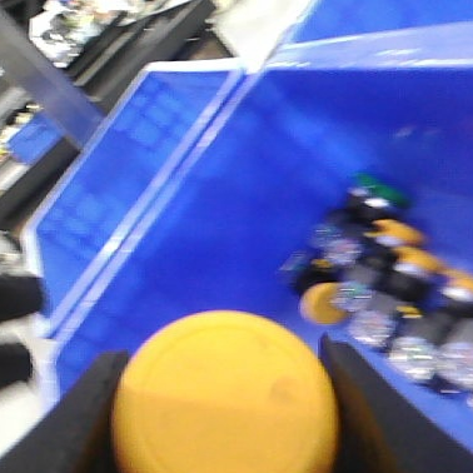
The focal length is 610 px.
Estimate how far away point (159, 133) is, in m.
0.97
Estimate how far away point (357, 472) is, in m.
0.09
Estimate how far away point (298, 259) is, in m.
0.55
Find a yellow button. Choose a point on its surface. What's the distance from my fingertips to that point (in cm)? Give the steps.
Where the fingertips would meet: at (228, 393), depth ≈ 11.7 cm
Yellow button: at (225, 423), depth ≈ 9.8 cm
Forward = object depth - fingertip depth = 9.8 - 11.7 = -1.9 cm
Right of the fingertips ≈ -0.1 cm
Down from the fingertips ≈ 0.0 cm
Straight-line distance = sqrt(forward^2 + right^2 + down^2) = sqrt((-1.9)^2 + (-0.1)^2 + 0.0^2) = 1.9 cm
